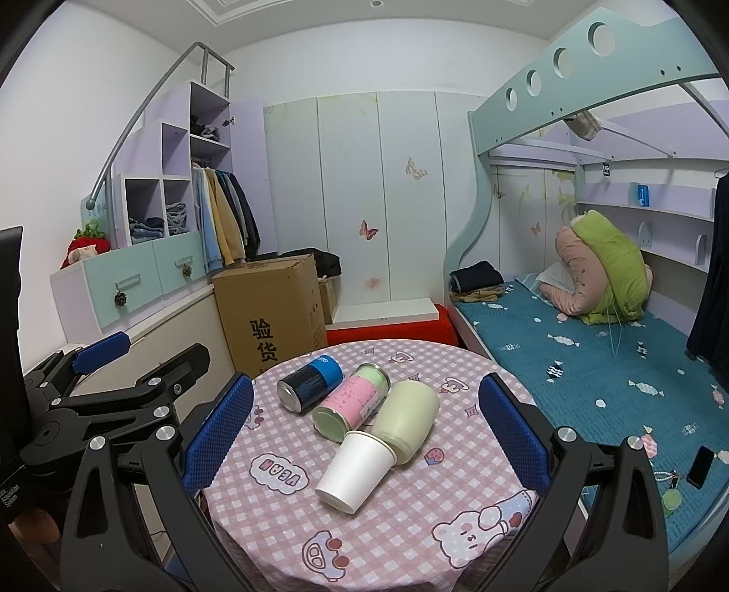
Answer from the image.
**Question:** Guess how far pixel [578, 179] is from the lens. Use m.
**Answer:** 1.539 metres.

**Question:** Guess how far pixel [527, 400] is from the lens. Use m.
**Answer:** 0.390 metres.

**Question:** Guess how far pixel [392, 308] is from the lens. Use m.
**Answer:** 1.773 metres.

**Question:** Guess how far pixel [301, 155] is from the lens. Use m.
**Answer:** 1.642 metres.

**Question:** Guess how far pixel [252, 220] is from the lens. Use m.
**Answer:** 1.615 metres.

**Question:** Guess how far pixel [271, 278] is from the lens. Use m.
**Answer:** 1.140 metres.

